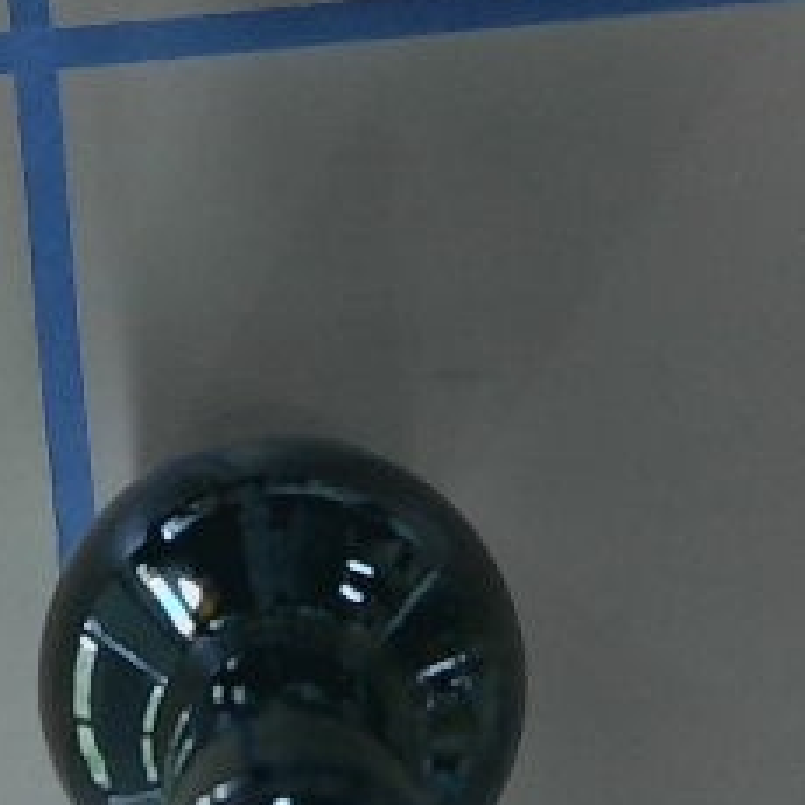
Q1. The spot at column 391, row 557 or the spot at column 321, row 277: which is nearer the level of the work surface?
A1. It's the spot at column 321, row 277.

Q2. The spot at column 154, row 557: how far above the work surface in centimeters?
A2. It's 15.8 centimeters up.

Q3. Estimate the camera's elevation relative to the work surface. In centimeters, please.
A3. It's 38.5 centimeters up.

